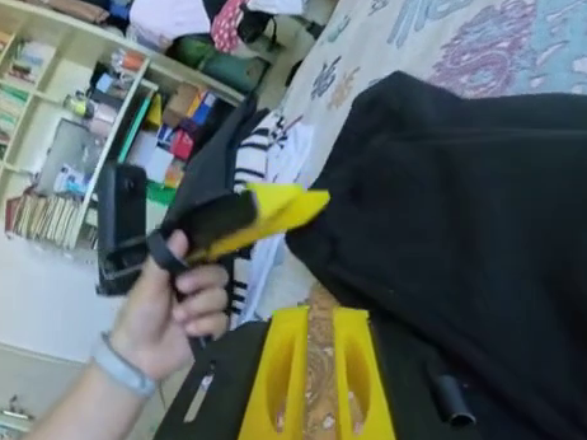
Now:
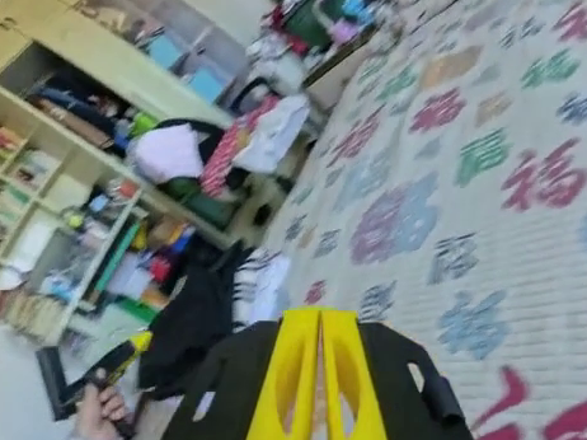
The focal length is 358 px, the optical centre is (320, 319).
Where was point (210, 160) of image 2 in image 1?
[221, 10]
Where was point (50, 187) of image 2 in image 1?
[49, 77]
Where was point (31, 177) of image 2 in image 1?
[26, 72]
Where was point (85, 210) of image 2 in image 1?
[90, 93]
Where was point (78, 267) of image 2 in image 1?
[89, 157]
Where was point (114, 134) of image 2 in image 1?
[111, 4]
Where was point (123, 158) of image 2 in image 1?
[125, 28]
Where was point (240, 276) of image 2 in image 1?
[244, 158]
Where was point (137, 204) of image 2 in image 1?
[145, 76]
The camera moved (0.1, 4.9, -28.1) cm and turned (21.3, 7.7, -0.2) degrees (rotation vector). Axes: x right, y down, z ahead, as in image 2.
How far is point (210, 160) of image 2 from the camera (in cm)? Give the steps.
Match in image 1: (221, 10)
Lens distortion: too large to triangulate
Estimated depth ≈ 167.6 cm
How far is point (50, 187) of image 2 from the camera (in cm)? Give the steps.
Match in image 1: (49, 77)
Lens distortion: too large to triangulate
Estimated depth ≈ 217.4 cm
